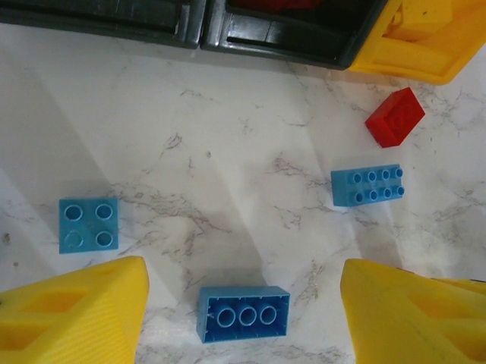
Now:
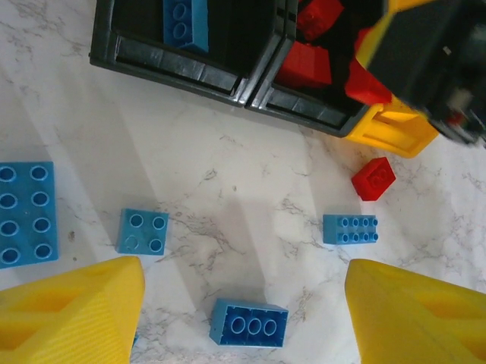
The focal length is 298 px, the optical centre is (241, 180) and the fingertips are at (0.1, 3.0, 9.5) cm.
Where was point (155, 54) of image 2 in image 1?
out of view
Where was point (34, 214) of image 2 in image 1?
out of view
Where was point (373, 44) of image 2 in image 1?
out of view
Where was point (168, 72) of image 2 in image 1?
[78, 13]
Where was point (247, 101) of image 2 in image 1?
[200, 38]
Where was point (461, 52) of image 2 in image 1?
out of view
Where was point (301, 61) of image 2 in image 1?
out of view
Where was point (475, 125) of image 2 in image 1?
out of view
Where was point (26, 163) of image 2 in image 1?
out of view
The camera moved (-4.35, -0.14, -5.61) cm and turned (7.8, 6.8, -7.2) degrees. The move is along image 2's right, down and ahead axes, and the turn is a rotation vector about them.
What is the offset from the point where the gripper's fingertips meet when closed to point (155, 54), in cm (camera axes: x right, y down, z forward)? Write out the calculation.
In image 1: out of view, so can't triangulate
Depth by eye: about 20.8 cm
Right of the camera = (x - centre x) * depth / focal length = (155 - 241) * 20.8 / 298 = -6.0 cm
Down from the camera = (y - centre y) * depth / focal length = (54 - 180) * 20.8 / 298 = -8.8 cm
Offset = (right, down, depth) - fingertips = (-6.0, -8.8, 20.8) - (0.1, 3.0, 9.5) = (-6.1, -11.8, 11.3) cm
Would closing now pinch that exact spot? no
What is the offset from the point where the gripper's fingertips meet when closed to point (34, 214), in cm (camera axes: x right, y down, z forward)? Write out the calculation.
In image 1: out of view, so can't triangulate
Depth by eye: about 18.0 cm
Right of the camera: about -12.7 cm
Down from the camera: about 2.0 cm
Offset = (right, down, depth) - fingertips = (-12.7, 2.0, 18.0) - (0.1, 3.0, 9.5) = (-12.8, -1.0, 8.5) cm
Would closing now pinch that exact spot? no
